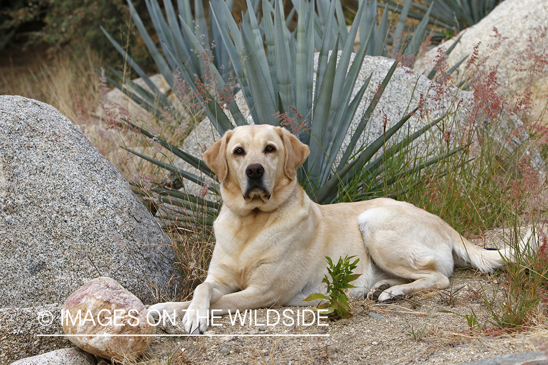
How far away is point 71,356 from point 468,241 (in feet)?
9.08

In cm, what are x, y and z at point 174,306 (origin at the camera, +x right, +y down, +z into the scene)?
(-60, 74, 282)

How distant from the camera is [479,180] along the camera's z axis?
3904mm

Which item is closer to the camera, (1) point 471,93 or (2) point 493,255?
(2) point 493,255

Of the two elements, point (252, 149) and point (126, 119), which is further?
point (126, 119)

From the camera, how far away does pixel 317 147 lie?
4.09 m

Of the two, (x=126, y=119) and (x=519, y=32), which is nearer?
(x=126, y=119)

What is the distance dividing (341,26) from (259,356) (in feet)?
16.0

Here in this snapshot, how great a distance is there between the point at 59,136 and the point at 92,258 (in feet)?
3.05

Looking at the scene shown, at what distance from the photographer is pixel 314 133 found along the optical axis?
407 centimetres

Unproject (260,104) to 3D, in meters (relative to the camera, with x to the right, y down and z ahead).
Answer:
(-0.12, -0.68, 4.13)

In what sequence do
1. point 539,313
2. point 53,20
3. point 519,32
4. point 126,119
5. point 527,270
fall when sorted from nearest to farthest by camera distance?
point 539,313
point 527,270
point 126,119
point 519,32
point 53,20

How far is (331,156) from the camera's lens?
4.23 metres

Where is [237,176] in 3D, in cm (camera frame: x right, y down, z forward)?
(-24, -4, 308)

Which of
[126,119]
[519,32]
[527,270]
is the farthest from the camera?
[519,32]

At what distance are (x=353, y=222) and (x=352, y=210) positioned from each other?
106 millimetres

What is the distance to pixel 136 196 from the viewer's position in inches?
147

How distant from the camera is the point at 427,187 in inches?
157

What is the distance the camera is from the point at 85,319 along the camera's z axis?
92.3 inches

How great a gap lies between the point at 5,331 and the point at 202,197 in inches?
62.7

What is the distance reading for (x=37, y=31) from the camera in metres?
13.8

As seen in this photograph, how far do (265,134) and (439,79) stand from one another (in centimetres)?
191

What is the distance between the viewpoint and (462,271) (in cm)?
355
